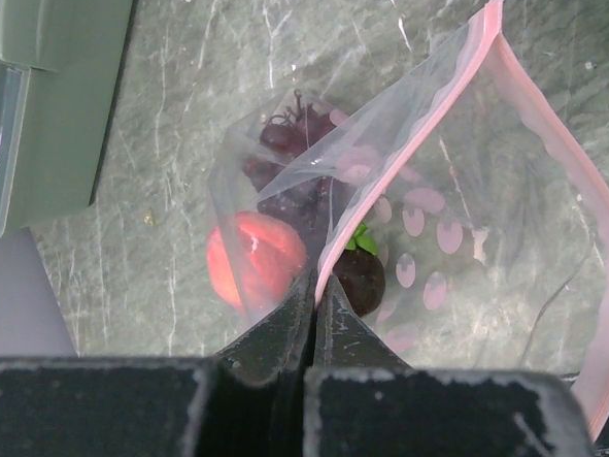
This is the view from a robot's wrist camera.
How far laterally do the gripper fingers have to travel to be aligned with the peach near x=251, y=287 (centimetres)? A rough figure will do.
6 centimetres to the left
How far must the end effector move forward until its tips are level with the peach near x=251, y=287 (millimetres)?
roughly 84 millimetres
